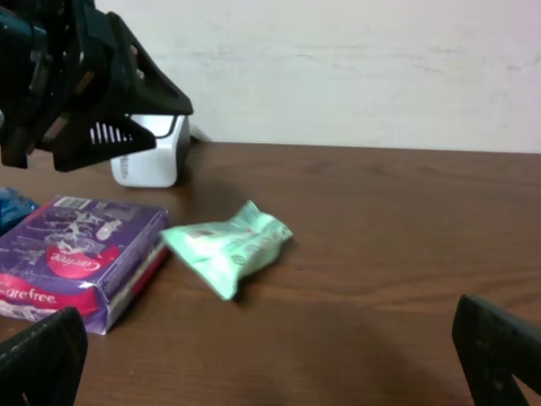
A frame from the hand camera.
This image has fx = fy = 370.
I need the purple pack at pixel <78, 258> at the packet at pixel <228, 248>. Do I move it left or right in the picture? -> right
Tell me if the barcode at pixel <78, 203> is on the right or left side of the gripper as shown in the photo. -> left
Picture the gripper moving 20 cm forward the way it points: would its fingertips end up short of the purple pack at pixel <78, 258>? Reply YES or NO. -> NO
